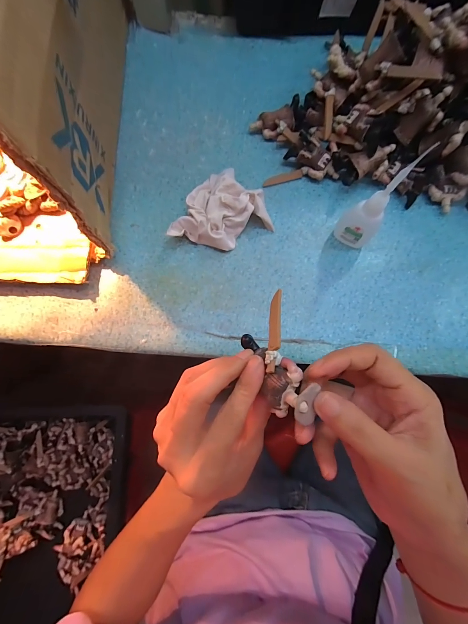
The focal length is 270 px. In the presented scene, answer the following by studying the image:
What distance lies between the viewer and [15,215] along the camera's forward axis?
264 mm

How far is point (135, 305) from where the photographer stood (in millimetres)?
264

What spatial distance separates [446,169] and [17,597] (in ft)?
3.13

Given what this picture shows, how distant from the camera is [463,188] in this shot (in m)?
0.28

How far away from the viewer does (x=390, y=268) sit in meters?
0.28

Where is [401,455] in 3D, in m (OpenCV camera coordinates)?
(0.086, 0.074, 0.140)

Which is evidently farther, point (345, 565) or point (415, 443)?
point (345, 565)

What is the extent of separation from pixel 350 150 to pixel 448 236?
137 millimetres

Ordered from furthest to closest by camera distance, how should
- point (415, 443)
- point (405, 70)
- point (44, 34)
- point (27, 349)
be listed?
point (27, 349)
point (405, 70)
point (44, 34)
point (415, 443)

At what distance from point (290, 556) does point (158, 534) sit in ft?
0.68

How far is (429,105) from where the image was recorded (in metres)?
0.25

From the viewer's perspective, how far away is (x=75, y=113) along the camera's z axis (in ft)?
0.70

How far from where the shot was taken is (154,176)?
0.30 metres

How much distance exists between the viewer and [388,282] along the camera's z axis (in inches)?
10.75

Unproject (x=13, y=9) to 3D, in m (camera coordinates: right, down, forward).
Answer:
(-0.119, -0.164, 0.147)

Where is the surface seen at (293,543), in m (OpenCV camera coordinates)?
(0.076, 0.294, 0.345)

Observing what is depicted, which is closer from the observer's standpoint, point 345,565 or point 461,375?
point 461,375

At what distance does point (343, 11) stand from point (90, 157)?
1.129 feet

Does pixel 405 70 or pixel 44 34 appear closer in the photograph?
pixel 44 34

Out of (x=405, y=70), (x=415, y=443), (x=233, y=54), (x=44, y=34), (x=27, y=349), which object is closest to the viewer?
(x=415, y=443)

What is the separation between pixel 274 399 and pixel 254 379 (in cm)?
1.6

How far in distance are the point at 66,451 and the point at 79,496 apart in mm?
110

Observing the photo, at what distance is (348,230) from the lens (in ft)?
0.87
